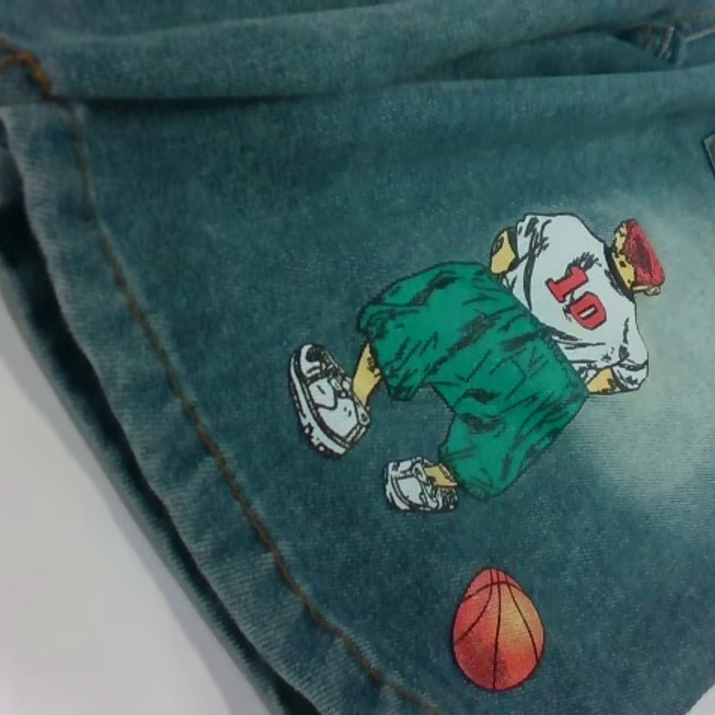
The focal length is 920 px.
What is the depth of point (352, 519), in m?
0.195
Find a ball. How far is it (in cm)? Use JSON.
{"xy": [500, 632], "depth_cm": 21.2}
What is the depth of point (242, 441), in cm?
18.3
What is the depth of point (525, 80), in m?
0.249
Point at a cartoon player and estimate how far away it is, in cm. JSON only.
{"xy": [519, 338], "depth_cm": 24.2}
